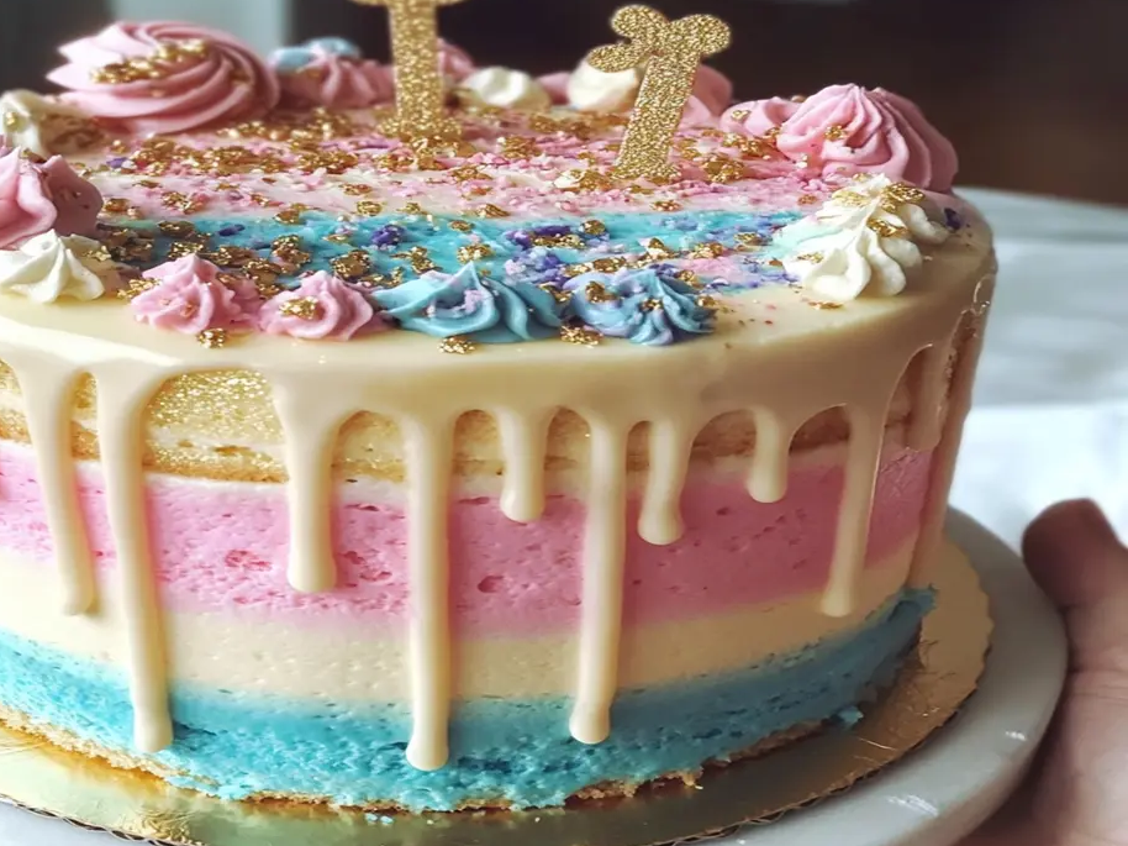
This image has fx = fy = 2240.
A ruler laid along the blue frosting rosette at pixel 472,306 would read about 31 millimeters.
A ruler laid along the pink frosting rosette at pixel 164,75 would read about 50 millimeters.
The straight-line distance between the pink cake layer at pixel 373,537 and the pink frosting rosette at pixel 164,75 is 164 millimeters.
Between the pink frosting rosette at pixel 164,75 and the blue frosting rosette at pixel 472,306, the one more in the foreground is the blue frosting rosette.
